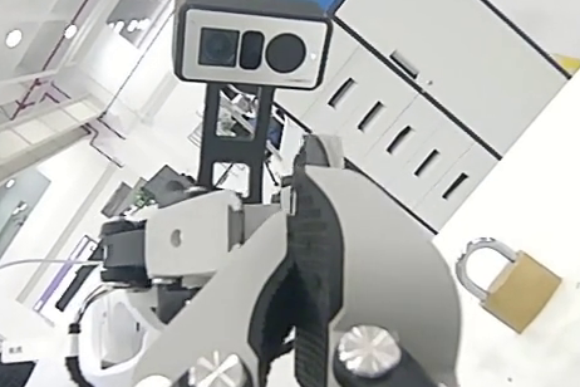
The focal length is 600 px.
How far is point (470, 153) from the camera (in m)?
1.660
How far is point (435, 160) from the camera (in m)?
1.677
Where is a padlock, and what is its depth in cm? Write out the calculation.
Location: (525, 287)
Opposite edges: (483, 307), (521, 254)
Span in the image = √((521 − 483)² + (307 − 254)²) = 65 px
Actual span ≈ 3.9 cm
Distance = focal length × actual span / span in the image = 600 × 3.9 / 65 = 36.0 cm
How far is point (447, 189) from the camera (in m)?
1.685
